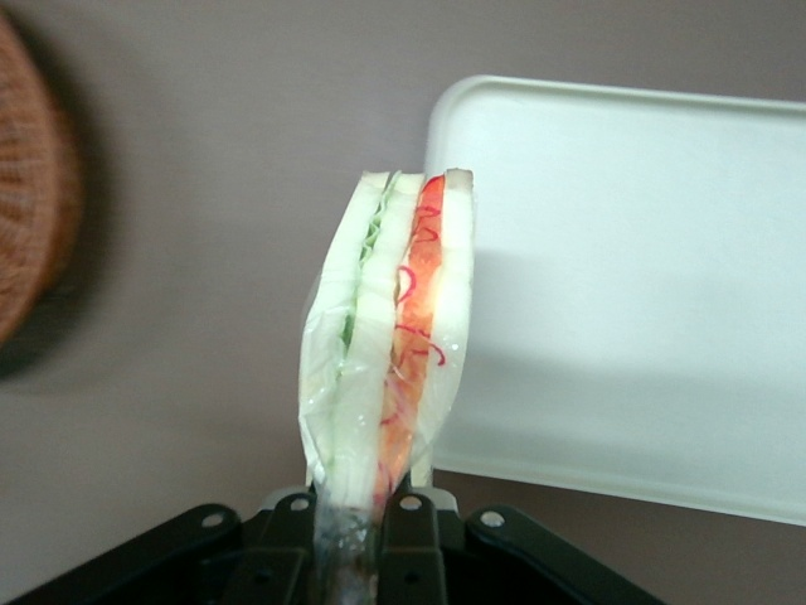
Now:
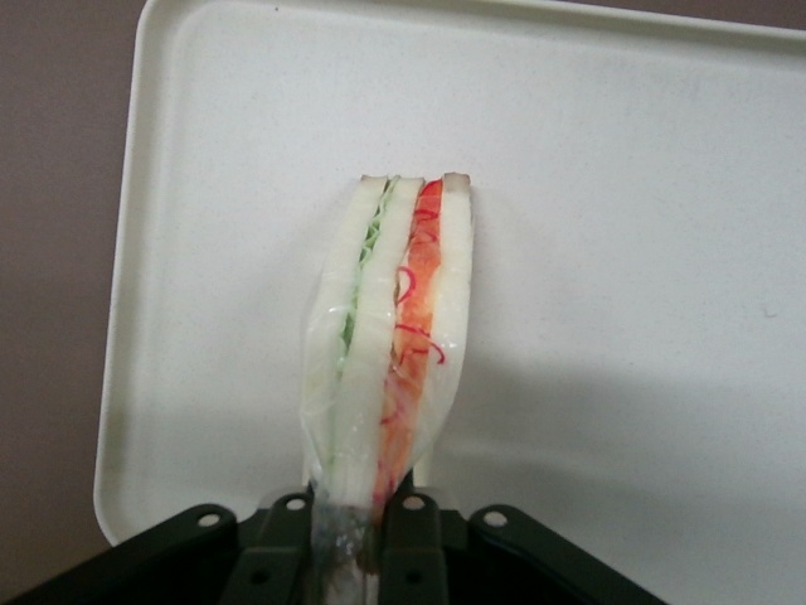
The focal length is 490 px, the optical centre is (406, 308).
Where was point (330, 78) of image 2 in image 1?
[553, 143]
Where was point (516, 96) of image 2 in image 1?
[680, 152]
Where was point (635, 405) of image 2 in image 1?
[758, 353]
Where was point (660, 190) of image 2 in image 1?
[778, 211]
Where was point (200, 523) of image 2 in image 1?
on the gripper
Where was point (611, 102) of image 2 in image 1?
[745, 154]
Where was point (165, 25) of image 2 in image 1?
[441, 111]
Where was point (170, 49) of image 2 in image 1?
[444, 127]
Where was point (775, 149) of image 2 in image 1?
out of view
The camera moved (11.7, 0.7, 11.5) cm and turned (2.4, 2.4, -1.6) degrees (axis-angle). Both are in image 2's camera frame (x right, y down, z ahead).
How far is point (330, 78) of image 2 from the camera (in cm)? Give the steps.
Match in image 1: (553, 143)
Lens distortion: small
Without the rotation = (553, 143) rotated by (-2.4, -2.4, 1.6) degrees = (533, 171)
Disparity in x = 533 - 330 = 203 px
Pixels from centre = 533 - 406 = 127 px
Depth = (focal length * move right - pixels from centre * move ahead) / disparity = (490 * 11.7 - 127 * 11.5) / 203 = (5733 - 1460.5) / 203 = 4272.5 / 203 = 21.0 cm
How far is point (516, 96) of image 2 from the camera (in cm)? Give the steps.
Match in image 1: (680, 152)
Lens distortion: small
Without the rotation = (680, 152) rotated by (-2.4, -2.4, 1.6) degrees = (654, 185)
Disparity in x = 654 - 516 = 138 px
Pixels from centre = 654 - 406 = 248 px
Depth = (focal length * move right - pixels from centre * move ahead) / disparity = (490 * 11.7 - 248 * 11.5) / 138 = (5733 - 2852) / 138 = 2881 / 138 = 20.9 cm
